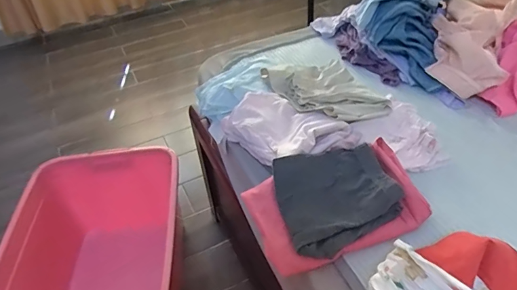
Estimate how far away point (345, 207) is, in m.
0.58
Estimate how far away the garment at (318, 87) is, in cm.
80.2
